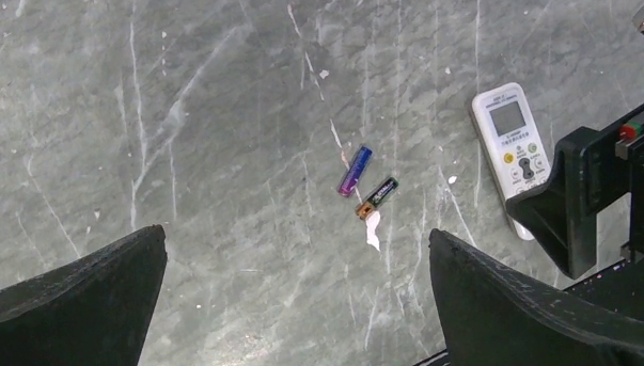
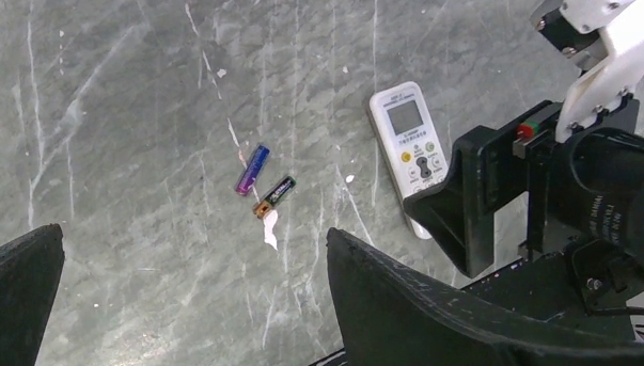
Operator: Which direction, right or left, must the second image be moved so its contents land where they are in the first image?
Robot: right
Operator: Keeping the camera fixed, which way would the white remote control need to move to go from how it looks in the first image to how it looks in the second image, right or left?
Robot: left
